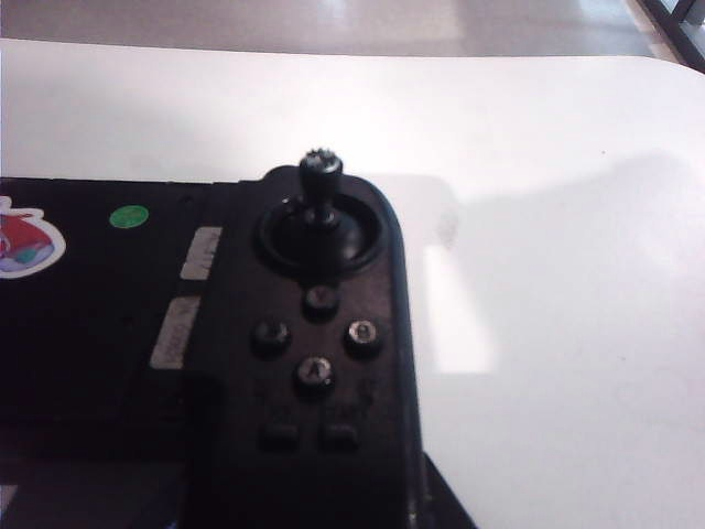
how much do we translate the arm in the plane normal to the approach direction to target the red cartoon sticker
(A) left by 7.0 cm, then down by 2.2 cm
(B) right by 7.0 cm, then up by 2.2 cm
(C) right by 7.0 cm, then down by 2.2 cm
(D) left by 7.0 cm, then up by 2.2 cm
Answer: (D) left by 7.0 cm, then up by 2.2 cm
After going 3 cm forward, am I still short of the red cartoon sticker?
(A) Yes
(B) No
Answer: (A) Yes
